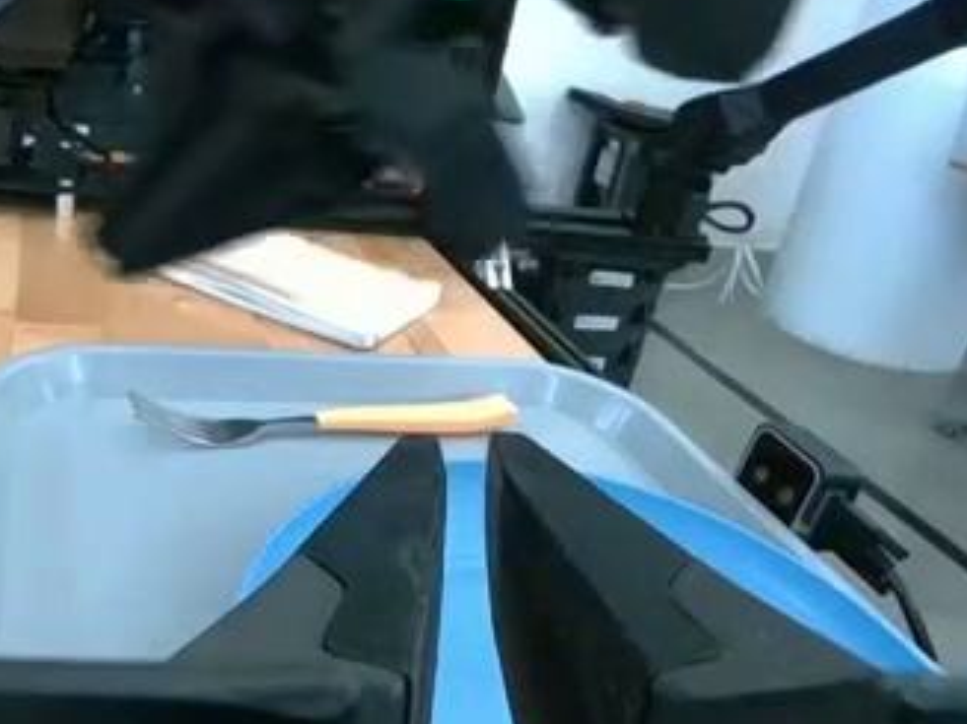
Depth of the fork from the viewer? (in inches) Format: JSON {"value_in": 20.9}
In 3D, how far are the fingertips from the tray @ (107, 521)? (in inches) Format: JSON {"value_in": 12.9}
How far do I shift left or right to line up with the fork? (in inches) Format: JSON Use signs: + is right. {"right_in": 1.6}
